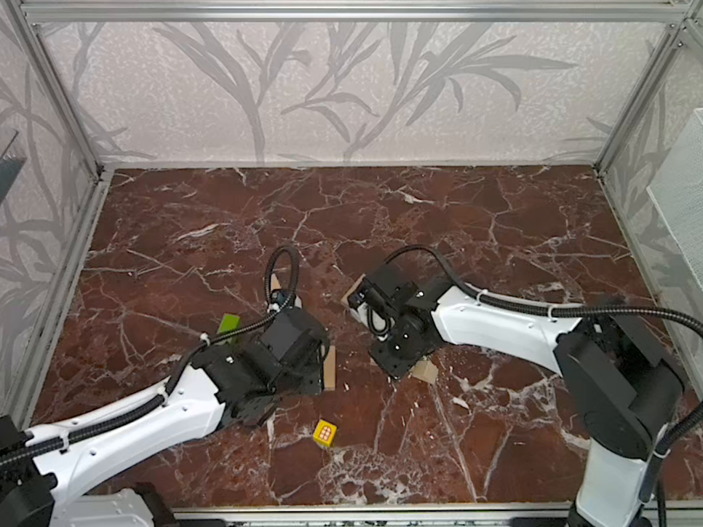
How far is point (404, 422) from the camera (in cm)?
87.0
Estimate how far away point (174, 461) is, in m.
0.834
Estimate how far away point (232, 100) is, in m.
1.150
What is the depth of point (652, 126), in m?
1.119
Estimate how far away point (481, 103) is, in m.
1.164
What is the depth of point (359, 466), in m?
0.826
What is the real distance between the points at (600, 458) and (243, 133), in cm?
92.2
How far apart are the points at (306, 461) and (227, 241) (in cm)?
46.4
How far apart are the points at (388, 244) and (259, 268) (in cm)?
26.8
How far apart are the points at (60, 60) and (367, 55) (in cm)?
60.6
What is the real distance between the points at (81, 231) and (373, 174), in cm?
65.7
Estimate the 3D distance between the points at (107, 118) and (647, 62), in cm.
113.5
